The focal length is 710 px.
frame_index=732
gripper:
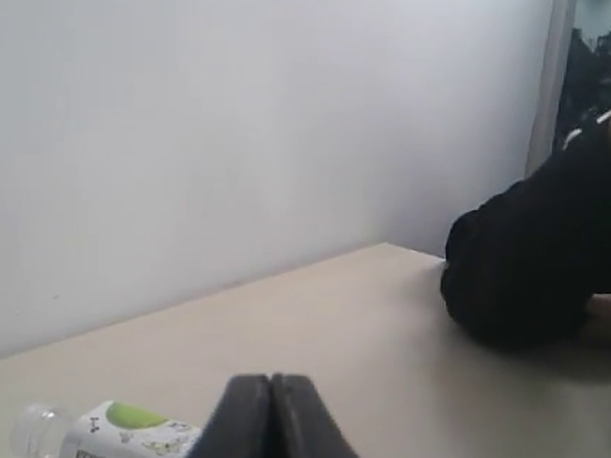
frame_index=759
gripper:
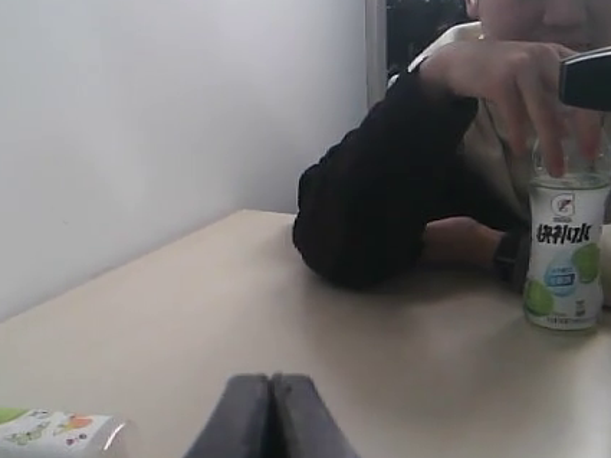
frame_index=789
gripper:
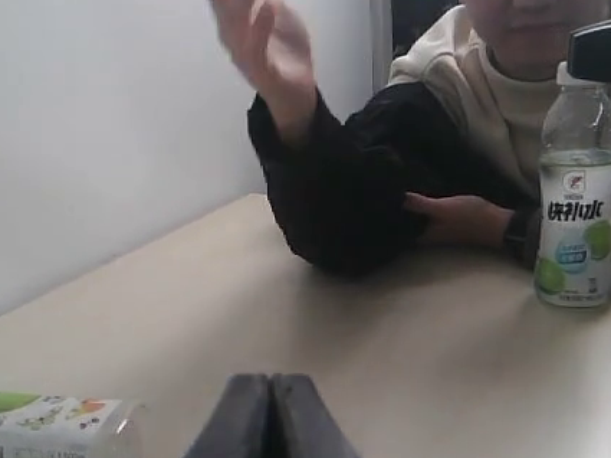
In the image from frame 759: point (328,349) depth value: 0.669 meters.
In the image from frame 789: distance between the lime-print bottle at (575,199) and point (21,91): 0.565 meters.
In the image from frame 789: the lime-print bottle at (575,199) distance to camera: 0.630 meters.
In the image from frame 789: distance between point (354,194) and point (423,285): 0.130 meters.
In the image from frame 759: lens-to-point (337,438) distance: 0.095 meters.
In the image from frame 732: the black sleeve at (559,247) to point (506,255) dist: 0.050 meters.
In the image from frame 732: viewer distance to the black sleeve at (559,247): 0.675 meters.
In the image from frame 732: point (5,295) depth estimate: 0.653 meters.
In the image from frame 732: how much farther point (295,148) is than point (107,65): 0.249 meters.
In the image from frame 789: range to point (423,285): 0.757 meters.
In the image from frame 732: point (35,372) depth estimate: 0.641 meters.
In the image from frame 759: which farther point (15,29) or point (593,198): Point (15,29).
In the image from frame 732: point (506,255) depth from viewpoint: 0.705 meters.
